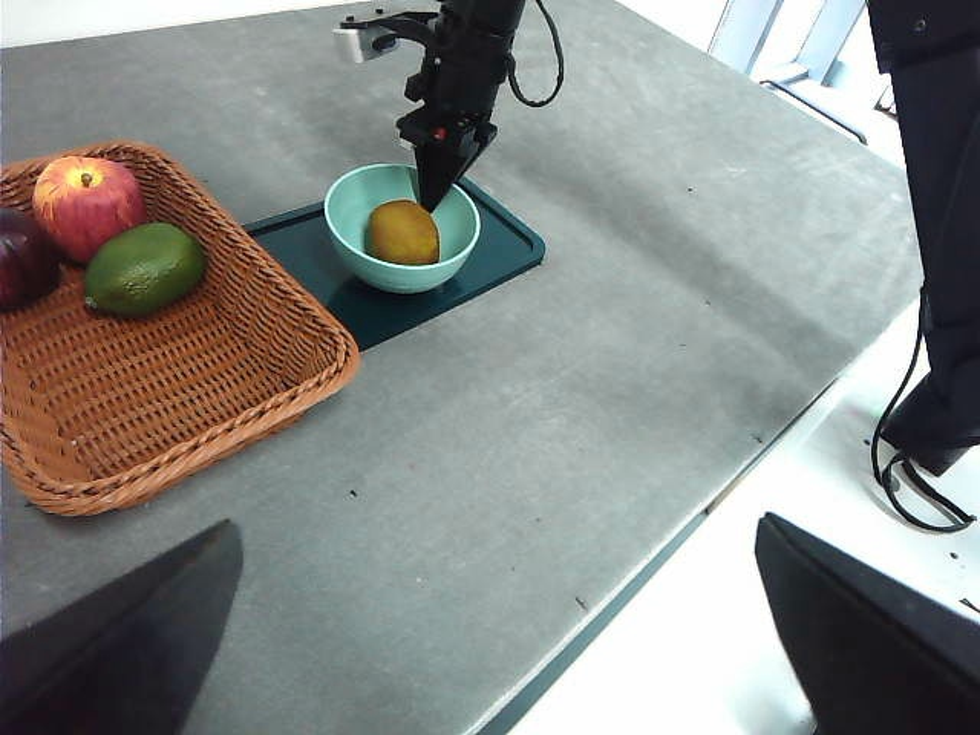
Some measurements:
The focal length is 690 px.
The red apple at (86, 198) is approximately 7 centimeters in width.
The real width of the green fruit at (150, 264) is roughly 5 centimeters.
